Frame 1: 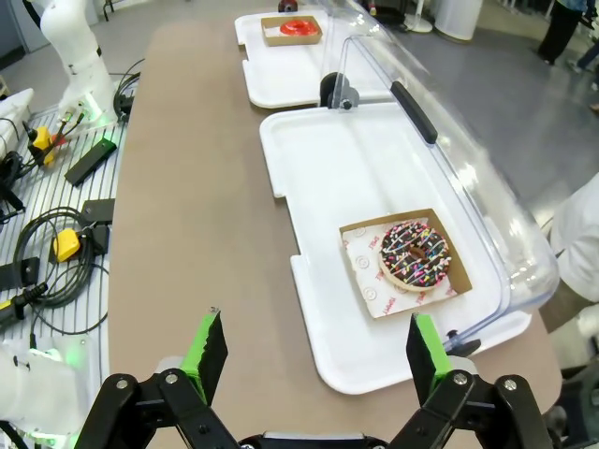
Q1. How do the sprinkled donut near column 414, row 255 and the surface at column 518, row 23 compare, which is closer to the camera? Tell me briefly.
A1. The sprinkled donut near column 414, row 255 is closest.

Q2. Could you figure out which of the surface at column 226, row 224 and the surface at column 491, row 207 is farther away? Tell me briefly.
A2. The surface at column 226, row 224 sits farther back.

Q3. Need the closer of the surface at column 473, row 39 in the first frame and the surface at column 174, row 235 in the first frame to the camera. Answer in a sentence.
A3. I'd say the surface at column 174, row 235 in the first frame.

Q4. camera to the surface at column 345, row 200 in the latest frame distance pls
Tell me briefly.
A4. It's 19.3 inches away.

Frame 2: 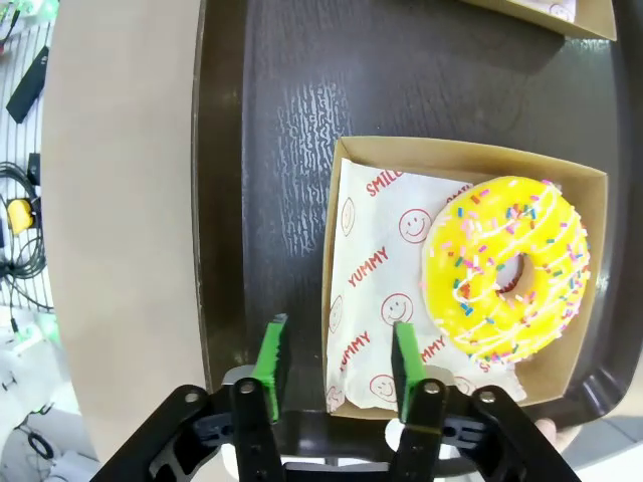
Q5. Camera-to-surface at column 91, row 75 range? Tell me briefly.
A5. Approximately 14.3 inches.

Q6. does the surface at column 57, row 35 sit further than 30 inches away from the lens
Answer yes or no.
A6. No

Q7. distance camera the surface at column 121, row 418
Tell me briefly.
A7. Depth: 17.9 inches.

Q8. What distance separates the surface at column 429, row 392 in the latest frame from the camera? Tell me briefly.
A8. 3.8 inches.

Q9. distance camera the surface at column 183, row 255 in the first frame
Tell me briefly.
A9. Approximately 17.5 inches.

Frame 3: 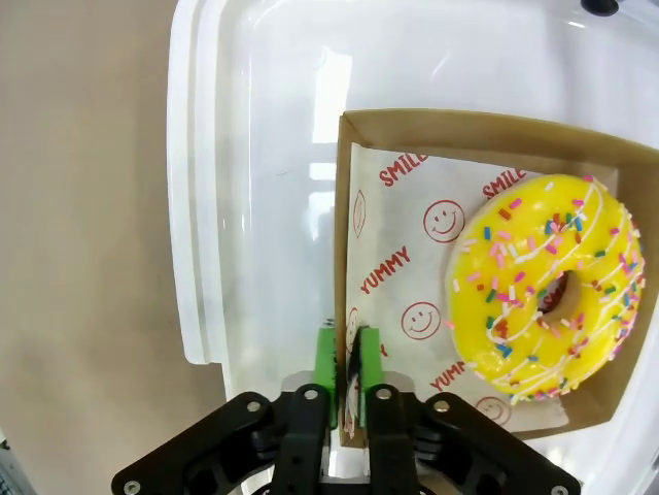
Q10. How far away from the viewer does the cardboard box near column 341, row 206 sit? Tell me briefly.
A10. I'd estimate 4.8 inches.

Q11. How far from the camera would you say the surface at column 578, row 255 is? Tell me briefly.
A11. Estimated at 4.6 inches.

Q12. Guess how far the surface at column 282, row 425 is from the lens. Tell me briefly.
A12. Roughly 3.8 inches from the viewpoint.

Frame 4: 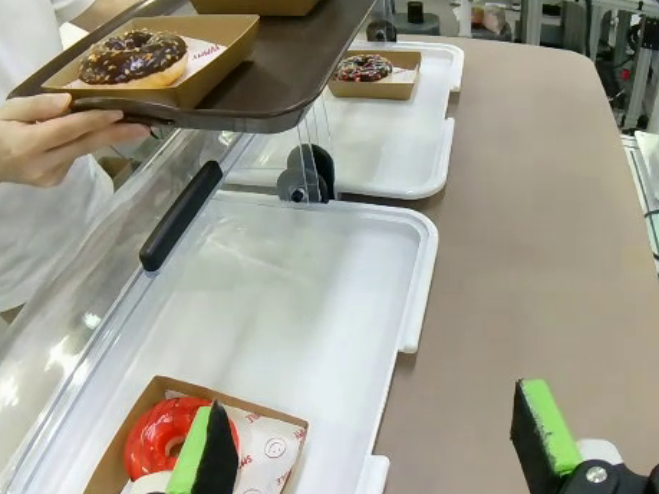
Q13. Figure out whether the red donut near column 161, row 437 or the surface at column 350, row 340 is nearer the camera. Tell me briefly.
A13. The red donut near column 161, row 437, it seems.

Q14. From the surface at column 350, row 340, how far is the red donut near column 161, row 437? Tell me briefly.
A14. ~7.4 inches

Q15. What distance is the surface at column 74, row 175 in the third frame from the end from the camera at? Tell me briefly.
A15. Around 15.3 inches.

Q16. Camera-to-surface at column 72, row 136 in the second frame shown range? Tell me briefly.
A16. Close to 14.9 inches.

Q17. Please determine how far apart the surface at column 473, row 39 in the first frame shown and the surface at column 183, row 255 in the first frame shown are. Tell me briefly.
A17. They're about 142.1 inches apart.

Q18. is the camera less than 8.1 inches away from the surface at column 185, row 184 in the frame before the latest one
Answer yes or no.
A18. Yes

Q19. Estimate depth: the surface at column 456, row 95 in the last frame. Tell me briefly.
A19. Maybe 31.1 inches.

